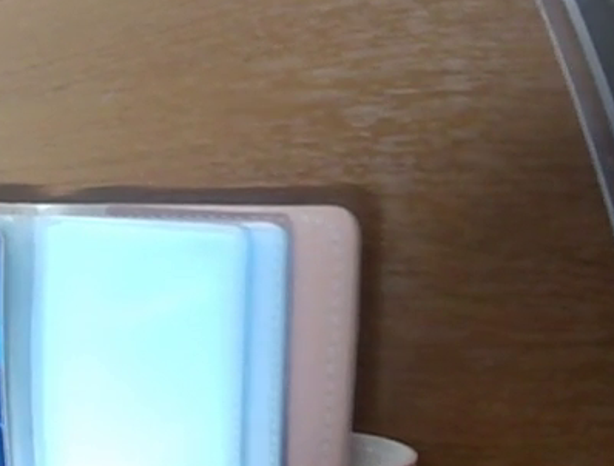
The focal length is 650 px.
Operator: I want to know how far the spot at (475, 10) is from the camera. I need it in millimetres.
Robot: 110 mm
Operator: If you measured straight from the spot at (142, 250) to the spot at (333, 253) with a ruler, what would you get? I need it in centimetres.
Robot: 4.1 cm
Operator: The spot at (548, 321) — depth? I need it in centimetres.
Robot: 10.4 cm
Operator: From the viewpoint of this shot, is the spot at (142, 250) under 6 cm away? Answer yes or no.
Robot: No
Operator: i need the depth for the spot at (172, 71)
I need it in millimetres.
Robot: 138 mm
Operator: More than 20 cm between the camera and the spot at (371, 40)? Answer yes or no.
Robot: No
